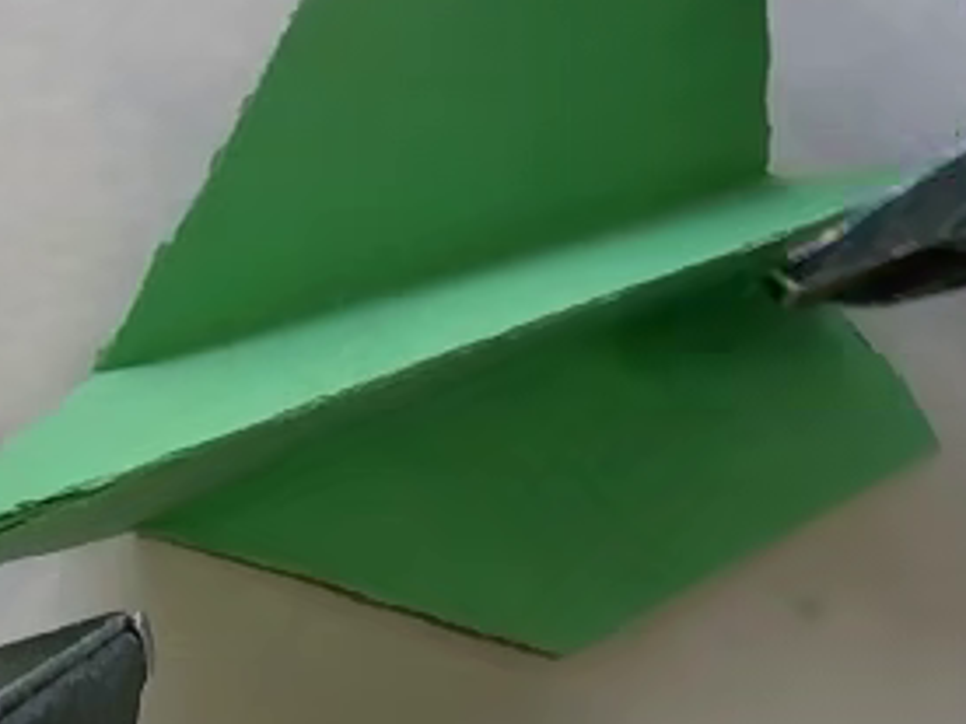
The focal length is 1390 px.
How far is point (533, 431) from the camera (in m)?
0.168
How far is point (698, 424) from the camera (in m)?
0.178
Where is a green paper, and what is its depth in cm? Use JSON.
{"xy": [449, 208], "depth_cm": 16.0}
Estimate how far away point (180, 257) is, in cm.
14.6
